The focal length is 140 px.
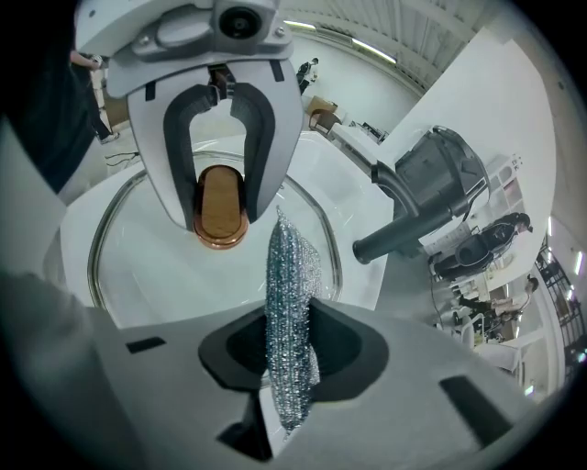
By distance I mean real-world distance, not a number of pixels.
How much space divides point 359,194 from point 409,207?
0.23 meters

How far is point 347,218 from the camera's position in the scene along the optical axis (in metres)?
0.28

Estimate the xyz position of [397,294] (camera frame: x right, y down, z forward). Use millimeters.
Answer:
(938, 599, 1038)

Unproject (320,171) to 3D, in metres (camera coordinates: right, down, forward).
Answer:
(0.062, -0.151, 0.337)

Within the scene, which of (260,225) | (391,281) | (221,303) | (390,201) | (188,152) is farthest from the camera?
(391,281)

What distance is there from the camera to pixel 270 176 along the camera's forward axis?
89 mm

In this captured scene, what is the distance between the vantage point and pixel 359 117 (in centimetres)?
317.4

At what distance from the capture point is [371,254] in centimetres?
20.9

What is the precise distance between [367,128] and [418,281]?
2.36 meters

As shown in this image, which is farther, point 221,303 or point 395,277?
point 395,277

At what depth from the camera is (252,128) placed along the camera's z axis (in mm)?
79

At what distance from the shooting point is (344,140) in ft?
2.59

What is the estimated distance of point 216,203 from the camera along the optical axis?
8.6 centimetres

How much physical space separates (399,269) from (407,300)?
0.33 meters

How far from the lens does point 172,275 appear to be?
0.11 m

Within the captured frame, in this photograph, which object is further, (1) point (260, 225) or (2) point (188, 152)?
(1) point (260, 225)

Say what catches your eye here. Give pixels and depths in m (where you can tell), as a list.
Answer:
- knob [220, 208]: 0.086 m
- scrubber [290, 303]

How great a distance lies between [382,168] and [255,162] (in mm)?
142
